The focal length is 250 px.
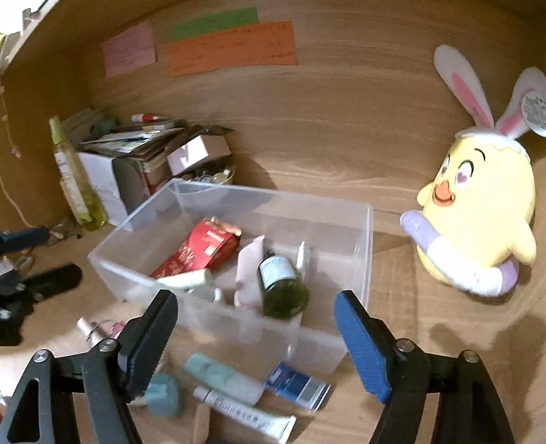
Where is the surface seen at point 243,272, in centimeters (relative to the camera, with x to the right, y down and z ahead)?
(-3.2, 5.5, 26.6)

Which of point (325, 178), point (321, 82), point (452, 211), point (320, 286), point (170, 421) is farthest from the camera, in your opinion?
point (325, 178)

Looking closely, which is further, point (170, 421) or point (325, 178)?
point (325, 178)

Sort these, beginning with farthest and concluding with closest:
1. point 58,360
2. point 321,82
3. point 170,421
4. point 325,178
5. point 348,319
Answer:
point 325,178 → point 321,82 → point 170,421 → point 348,319 → point 58,360

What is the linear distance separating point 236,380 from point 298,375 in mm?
53

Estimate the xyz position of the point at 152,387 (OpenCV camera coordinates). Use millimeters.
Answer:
(-91, 128, 146)

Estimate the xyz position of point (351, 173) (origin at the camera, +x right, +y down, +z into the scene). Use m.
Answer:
(0.117, -0.072, 0.355)

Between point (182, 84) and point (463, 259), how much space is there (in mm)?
448

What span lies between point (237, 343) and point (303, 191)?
0.864 ft

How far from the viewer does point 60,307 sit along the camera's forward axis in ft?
0.773

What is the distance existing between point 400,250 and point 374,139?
0.153m

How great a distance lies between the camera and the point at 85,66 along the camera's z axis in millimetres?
362

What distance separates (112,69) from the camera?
357 millimetres

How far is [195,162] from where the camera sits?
342mm

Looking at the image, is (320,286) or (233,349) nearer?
(233,349)

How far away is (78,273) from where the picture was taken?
12.9 centimetres

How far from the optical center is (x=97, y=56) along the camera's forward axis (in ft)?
1.128

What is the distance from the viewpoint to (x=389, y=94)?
268mm

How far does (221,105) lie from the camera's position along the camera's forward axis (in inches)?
14.04

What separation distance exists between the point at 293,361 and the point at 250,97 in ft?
1.108

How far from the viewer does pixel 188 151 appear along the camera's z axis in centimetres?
34.0

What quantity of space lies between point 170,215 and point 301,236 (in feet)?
0.582

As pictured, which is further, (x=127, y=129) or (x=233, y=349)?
(x=127, y=129)
